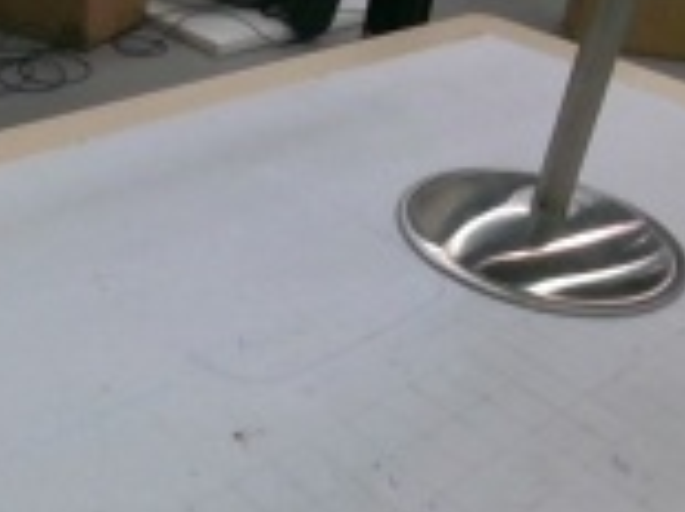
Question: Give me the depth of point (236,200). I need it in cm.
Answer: Approx. 52 centimetres.

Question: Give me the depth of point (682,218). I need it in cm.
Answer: Approx. 58 centimetres.

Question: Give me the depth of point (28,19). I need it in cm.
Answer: Approx. 241 centimetres.

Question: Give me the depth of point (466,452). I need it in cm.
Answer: Approx. 38 centimetres.

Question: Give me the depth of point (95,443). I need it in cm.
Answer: Approx. 34 centimetres.

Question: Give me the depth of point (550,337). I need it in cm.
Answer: Approx. 45 centimetres.

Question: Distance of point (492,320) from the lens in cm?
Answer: Approx. 46 centimetres.

